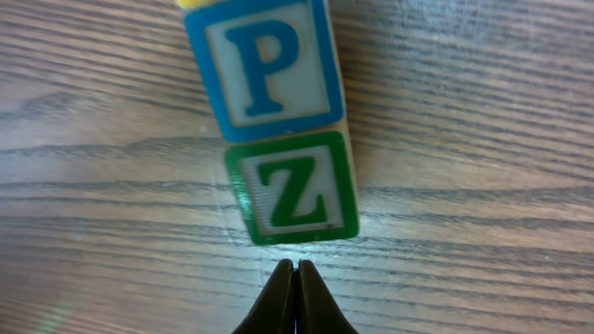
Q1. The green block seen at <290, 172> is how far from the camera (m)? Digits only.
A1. 0.074

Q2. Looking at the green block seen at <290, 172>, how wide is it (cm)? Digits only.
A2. 3.0

